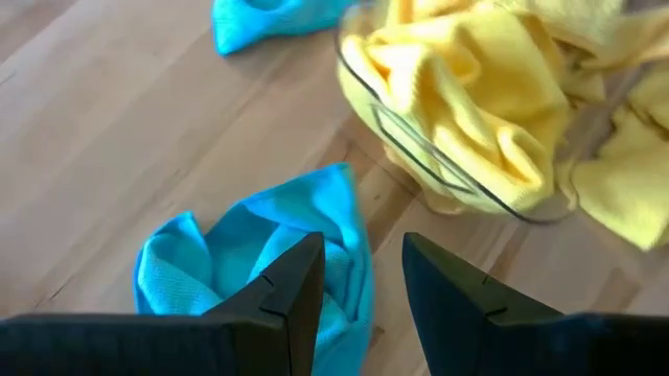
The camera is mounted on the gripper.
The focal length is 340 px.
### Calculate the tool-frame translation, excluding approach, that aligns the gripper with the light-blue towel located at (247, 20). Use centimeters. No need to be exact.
Go 8 cm left and 9 cm up.

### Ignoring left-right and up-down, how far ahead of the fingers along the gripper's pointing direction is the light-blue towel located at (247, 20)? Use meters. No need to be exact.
0.19 m along the approach axis.

